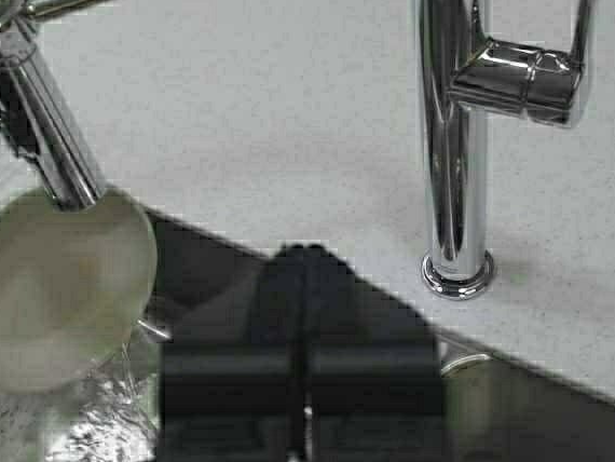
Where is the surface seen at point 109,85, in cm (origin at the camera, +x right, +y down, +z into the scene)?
(-22.3, -16.4, 79.0)

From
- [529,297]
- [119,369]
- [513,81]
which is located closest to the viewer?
[513,81]

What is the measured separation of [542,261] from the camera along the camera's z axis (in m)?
0.531

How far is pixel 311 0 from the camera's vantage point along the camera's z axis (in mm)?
846

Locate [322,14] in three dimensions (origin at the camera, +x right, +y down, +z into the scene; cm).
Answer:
(1.7, -25.8, 82.2)

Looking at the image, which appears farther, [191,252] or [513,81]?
[191,252]

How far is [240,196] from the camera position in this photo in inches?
24.92

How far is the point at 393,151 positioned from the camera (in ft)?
2.106

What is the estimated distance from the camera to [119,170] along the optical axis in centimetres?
68.5

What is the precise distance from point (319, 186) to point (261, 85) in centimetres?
17.6

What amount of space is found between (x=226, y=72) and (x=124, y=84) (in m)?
0.117

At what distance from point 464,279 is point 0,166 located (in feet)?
1.584

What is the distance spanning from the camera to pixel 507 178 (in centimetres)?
59.5

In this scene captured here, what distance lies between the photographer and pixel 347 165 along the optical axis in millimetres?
638

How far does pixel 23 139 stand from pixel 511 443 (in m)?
0.361

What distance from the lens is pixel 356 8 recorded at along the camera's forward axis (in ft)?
2.690

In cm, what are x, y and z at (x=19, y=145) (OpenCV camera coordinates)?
(-14.4, -4.3, 35.2)

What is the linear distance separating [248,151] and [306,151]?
0.058 metres

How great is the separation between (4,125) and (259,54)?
1.552 feet

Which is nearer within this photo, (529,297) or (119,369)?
(529,297)

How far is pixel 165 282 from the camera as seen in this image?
62.3cm

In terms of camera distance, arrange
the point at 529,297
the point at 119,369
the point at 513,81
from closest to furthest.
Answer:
the point at 513,81 → the point at 529,297 → the point at 119,369
